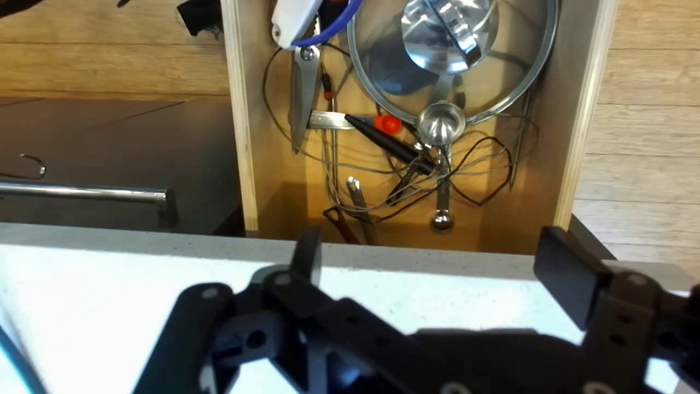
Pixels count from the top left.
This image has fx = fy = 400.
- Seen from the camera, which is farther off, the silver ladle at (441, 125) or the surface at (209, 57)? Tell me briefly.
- The surface at (209, 57) is further away.
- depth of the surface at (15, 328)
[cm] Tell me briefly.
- Approximately 32.5 cm.
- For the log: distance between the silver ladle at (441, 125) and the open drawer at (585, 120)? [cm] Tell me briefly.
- Approximately 11.7 cm.
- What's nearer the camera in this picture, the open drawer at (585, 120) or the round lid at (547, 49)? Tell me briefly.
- The open drawer, I think.
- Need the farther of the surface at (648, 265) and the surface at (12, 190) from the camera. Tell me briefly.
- Probably the surface at (12, 190).
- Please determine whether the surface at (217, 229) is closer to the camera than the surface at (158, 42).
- yes
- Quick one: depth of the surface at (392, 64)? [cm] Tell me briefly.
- It's about 35.9 cm away.
